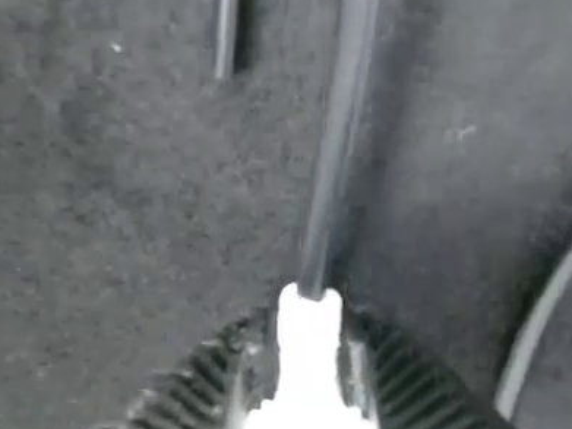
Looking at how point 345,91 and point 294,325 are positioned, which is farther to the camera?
point 294,325

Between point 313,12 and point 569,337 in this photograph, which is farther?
point 569,337

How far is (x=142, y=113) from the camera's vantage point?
0.105m

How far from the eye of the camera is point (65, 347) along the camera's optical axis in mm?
129

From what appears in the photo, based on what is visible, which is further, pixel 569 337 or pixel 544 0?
pixel 569 337

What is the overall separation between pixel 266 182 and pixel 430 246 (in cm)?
3.0

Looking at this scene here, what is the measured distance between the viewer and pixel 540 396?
0.408 ft

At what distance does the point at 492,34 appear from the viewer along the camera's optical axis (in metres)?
0.094

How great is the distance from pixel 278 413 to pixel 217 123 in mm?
52

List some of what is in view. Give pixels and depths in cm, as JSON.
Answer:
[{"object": "small white plug", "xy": [305, 412], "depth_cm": 11.8}]

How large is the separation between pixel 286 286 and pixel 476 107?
4.5 cm

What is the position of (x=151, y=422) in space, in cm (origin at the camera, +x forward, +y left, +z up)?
(9.7, 1.9, -3.0)

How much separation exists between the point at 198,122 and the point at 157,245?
0.95 inches

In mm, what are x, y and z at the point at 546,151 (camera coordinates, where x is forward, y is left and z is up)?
(101, -41, 10)

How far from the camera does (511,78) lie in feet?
0.317

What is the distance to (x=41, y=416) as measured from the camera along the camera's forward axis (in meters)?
0.139

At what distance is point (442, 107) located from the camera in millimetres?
100

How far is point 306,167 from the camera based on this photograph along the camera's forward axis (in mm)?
107
